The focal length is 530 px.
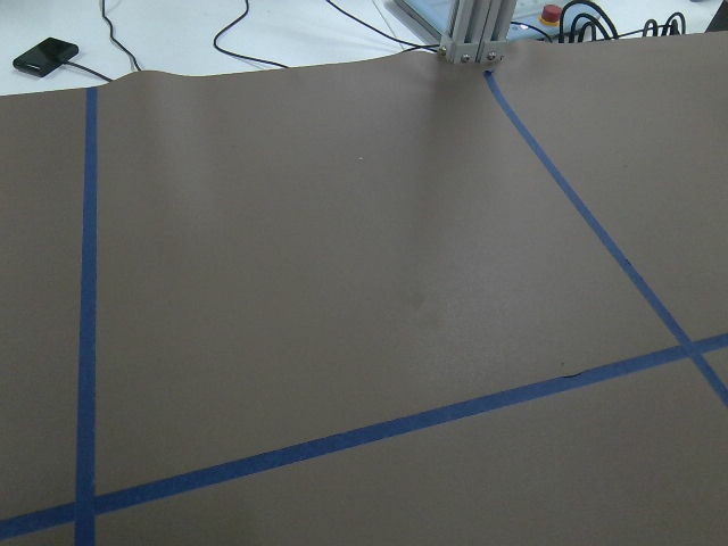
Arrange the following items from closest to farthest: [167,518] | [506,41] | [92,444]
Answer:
[167,518], [92,444], [506,41]

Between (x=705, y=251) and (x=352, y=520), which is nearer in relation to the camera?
(x=352, y=520)

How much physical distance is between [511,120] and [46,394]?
46.4 cm

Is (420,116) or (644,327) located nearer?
(644,327)

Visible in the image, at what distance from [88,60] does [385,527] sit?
730 millimetres

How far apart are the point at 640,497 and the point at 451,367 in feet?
0.44

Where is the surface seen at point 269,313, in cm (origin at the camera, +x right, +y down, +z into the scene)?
(-6.7, 2.7, 37.1)

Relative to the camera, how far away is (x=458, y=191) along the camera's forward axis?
18.25 inches

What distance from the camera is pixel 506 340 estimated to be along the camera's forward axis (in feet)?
1.22

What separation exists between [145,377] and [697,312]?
0.40m

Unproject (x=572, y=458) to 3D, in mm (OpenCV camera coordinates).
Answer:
(128, 113, 324)

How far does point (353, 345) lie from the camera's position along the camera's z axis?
361mm

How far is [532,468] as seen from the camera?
31.8 cm

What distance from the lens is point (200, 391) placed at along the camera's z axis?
0.33m

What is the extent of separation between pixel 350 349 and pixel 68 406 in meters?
0.18

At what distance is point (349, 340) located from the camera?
1.191ft

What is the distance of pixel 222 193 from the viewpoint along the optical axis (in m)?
0.44

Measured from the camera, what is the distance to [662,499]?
31.3 cm

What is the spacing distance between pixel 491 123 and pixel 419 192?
0.13 meters

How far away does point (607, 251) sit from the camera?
0.43 m

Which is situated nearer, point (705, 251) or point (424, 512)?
point (424, 512)

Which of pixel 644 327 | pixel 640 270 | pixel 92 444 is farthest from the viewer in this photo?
pixel 640 270

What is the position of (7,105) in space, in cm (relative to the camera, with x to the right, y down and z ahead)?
(-33.0, -15.8, 48.6)
